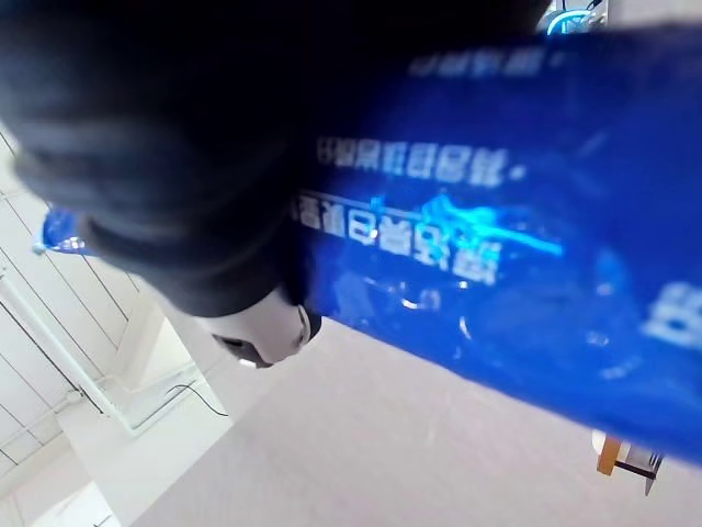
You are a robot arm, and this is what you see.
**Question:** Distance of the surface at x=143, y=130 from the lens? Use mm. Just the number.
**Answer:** 45

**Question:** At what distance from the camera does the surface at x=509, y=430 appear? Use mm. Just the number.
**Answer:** 604

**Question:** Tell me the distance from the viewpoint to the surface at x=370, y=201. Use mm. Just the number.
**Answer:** 60

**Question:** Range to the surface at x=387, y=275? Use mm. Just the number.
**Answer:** 64

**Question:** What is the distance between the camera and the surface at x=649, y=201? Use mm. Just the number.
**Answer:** 41

